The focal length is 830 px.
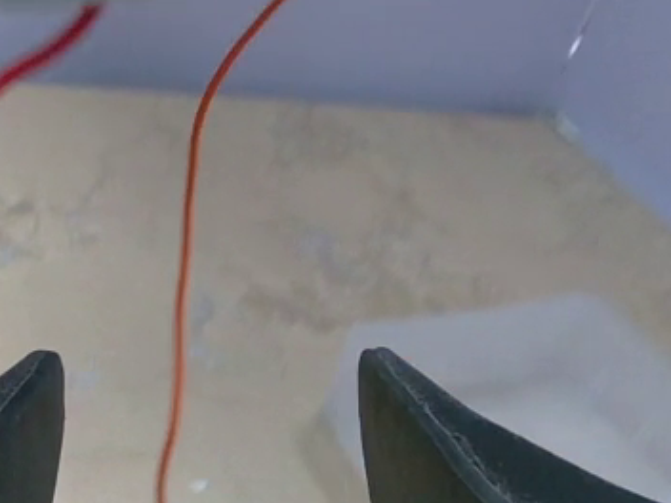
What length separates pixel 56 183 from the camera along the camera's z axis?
54.0 cm

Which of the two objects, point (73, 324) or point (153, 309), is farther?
point (153, 309)

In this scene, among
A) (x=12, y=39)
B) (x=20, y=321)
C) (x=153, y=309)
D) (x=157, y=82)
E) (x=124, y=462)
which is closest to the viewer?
(x=124, y=462)

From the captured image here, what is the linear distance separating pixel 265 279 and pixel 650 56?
1.606 feet

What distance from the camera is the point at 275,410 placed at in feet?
1.405

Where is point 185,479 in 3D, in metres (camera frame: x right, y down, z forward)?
(-0.070, 0.105, 0.374)

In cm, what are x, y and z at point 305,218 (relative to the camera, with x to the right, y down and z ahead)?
(-2.3, -2.4, 59.5)

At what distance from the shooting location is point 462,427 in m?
0.105

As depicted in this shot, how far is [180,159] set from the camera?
0.616m

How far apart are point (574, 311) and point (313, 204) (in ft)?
0.669

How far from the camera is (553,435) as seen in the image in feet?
1.566

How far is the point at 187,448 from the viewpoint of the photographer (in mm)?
389

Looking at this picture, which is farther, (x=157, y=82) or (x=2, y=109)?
(x=157, y=82)

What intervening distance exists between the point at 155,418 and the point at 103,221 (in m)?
0.168

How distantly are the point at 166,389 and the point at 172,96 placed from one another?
1.158 feet

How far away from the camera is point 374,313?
524 mm

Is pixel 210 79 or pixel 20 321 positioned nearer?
pixel 20 321

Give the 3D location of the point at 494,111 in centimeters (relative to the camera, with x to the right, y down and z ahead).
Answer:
(16.5, -14.9, 92.2)

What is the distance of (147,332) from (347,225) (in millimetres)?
200

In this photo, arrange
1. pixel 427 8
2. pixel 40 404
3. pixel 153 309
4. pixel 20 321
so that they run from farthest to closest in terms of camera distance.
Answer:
pixel 427 8 > pixel 153 309 > pixel 20 321 > pixel 40 404

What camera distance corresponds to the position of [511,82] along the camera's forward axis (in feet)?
2.967

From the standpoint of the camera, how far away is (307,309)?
50.7 cm

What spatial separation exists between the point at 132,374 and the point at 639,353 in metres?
0.274
